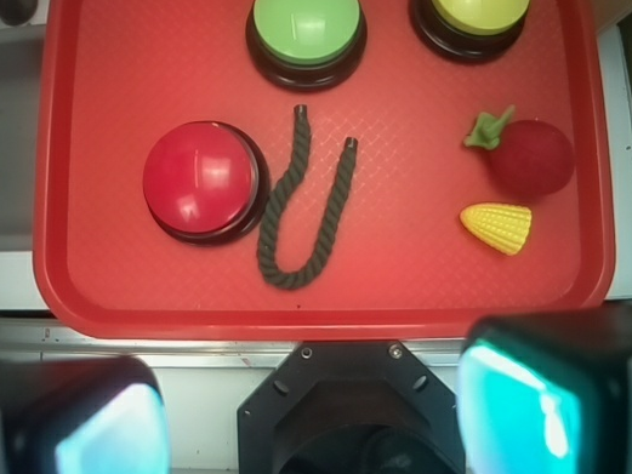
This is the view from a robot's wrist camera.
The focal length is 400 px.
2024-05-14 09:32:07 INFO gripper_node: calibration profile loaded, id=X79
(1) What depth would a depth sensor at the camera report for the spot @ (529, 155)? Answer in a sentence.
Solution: The camera's distance to the spot @ (529, 155) comes out to 25.8 centimetres.
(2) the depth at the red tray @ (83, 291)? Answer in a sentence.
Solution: The red tray @ (83, 291) is at a depth of 28.1 centimetres.
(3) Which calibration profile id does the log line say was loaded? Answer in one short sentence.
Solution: The loaded calibration profile id was X79.
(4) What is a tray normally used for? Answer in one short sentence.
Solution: A tray is normally used for holding or carrying things.
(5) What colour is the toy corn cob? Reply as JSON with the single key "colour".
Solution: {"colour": "yellow"}
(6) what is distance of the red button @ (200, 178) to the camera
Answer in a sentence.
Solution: The red button @ (200, 178) is at a depth of 25.2 centimetres.
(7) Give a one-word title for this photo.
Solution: Assortment
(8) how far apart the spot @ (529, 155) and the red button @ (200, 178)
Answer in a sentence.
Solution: The distance separating the spot @ (529, 155) and the red button @ (200, 178) is roughly 21.4 centimetres.
